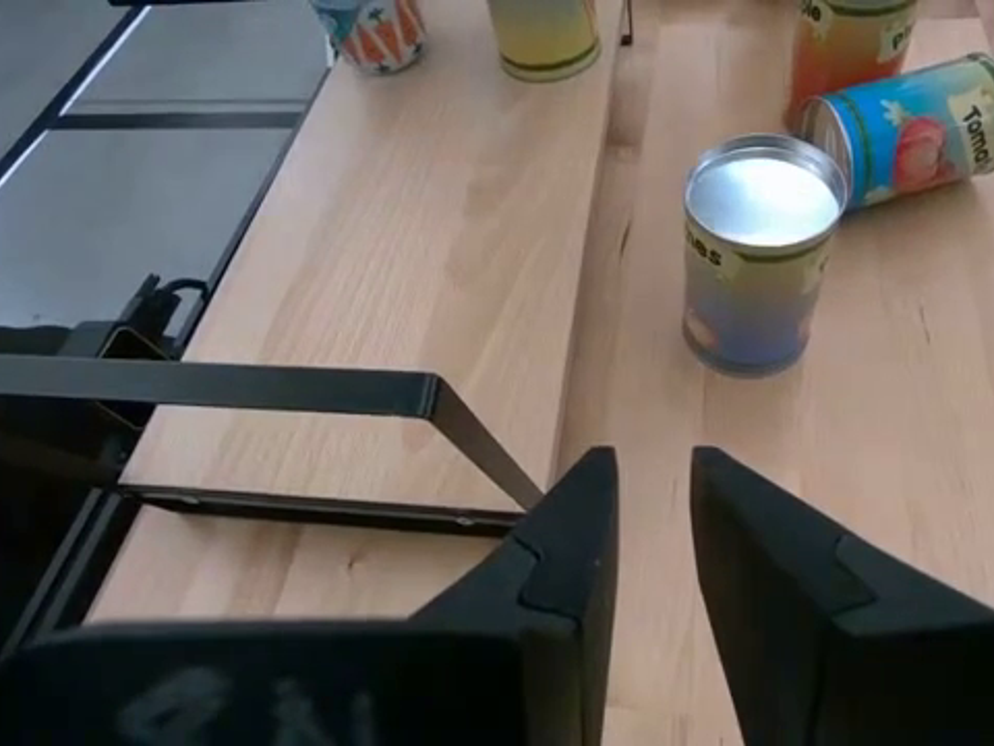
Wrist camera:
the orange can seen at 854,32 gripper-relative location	5.0 inches right; 4.0 inches up; 12.1 inches forward
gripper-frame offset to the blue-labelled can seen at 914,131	6.1 inches right; 2.0 inches up; 10.9 inches forward
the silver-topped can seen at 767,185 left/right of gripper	right
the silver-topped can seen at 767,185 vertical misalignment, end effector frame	1.2 inches up
